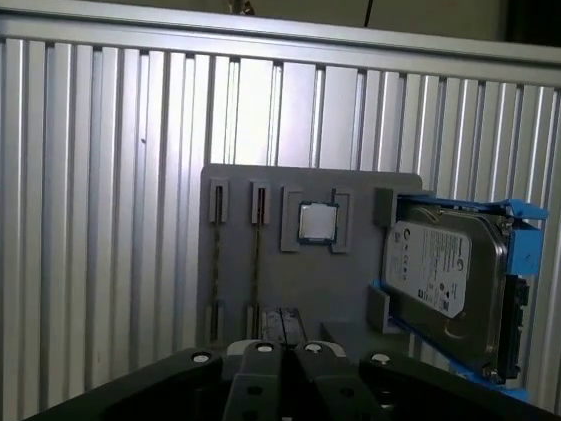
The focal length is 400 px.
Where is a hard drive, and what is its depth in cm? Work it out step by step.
Location: (455, 256)
Endpoints: (443, 352), (470, 203)
Size in pixels = √((470 − 443)² + (352 − 203)²) = 151 px
True size ≈ 10.5 cm
Depth = focal length × true size / size in pixels = 400 × 10.5 / 151 = 27.8 cm
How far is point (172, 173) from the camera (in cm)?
35.5
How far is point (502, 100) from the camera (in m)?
0.377
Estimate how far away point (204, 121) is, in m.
0.353
